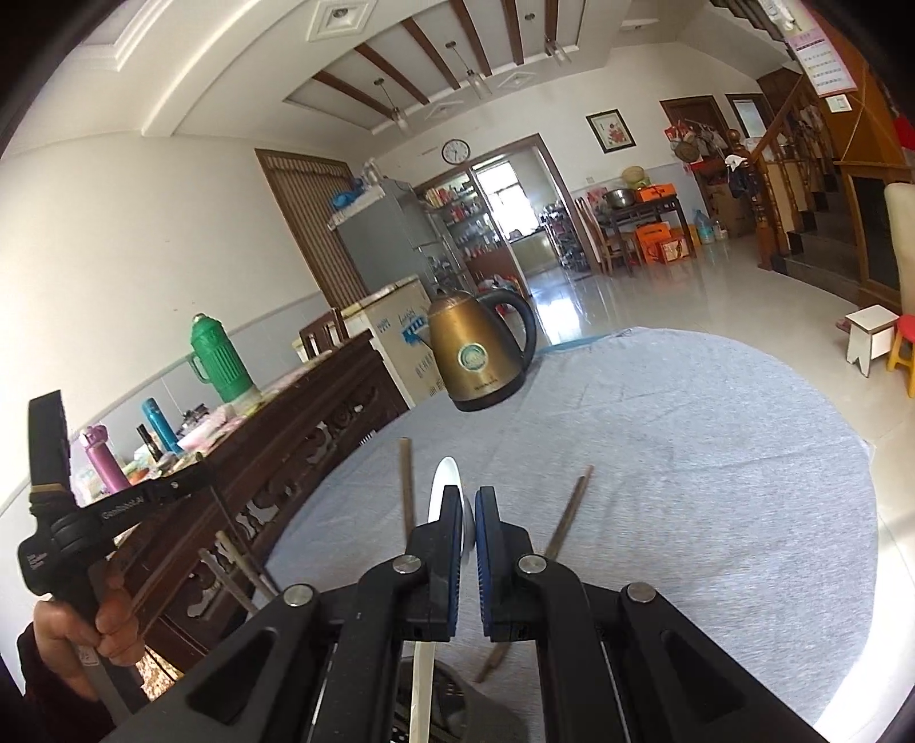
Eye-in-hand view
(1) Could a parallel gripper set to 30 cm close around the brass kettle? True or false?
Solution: True.
